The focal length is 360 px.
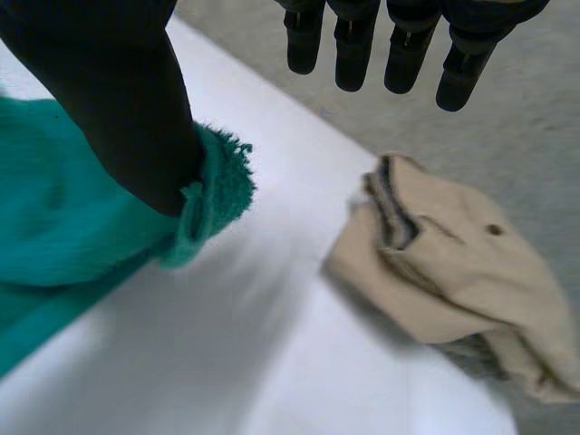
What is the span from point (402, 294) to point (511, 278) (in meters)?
0.097

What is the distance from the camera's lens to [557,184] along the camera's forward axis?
624mm

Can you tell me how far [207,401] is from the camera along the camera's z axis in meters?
0.227

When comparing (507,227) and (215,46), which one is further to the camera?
(215,46)

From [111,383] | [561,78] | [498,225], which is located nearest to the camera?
[111,383]

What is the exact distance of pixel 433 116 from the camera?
2.081ft

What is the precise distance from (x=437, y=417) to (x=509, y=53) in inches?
21.30

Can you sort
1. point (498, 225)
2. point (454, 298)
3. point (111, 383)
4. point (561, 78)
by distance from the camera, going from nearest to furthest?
point (111, 383)
point (454, 298)
point (498, 225)
point (561, 78)

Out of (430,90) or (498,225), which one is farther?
(430,90)

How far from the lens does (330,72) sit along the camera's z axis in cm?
64.7

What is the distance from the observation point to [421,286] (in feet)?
0.958

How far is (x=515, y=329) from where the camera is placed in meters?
0.289

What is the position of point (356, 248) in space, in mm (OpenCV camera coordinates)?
(62, 31, 319)

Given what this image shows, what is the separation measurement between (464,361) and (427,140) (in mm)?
418

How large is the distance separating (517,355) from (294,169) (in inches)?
12.19

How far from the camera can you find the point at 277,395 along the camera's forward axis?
0.252 meters

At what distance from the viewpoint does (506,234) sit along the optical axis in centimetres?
36.3

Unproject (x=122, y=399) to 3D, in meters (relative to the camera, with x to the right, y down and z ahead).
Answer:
(-0.095, 0.107, 0.204)

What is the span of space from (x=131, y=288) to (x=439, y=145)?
23.27 inches

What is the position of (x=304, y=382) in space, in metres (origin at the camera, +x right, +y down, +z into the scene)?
(0.013, 0.127, 0.268)

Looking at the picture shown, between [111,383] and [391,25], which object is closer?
[111,383]

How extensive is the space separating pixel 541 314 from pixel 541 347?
1.03 inches

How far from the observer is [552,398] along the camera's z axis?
1.034 feet
